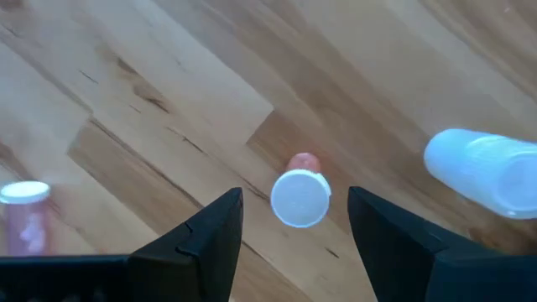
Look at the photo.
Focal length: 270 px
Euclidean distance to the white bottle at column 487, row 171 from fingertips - 81 millimeters
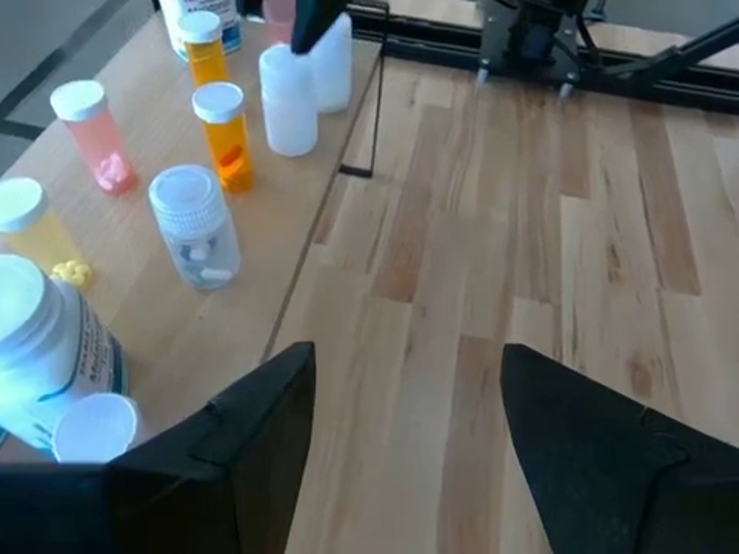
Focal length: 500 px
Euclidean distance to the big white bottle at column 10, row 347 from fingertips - 133 millimeters
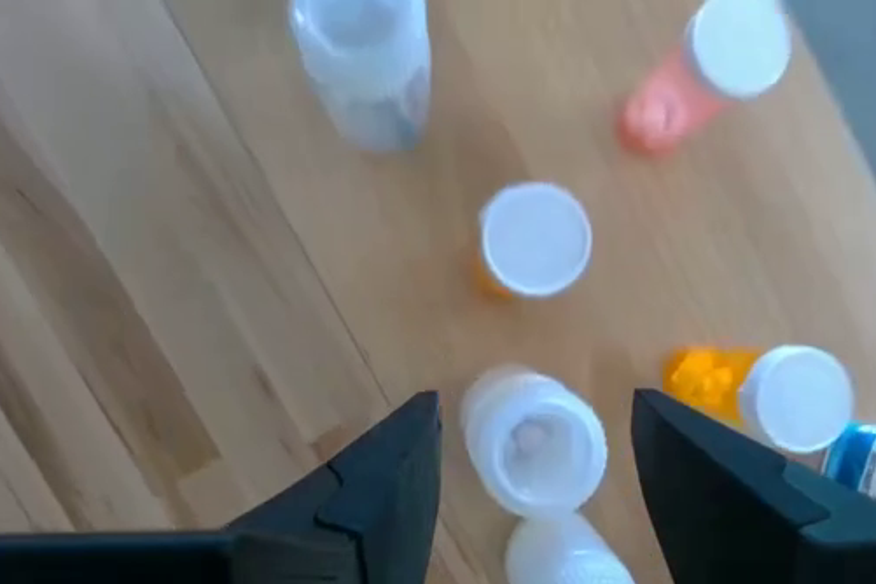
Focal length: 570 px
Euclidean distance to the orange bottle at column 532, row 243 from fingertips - 41 millimeters
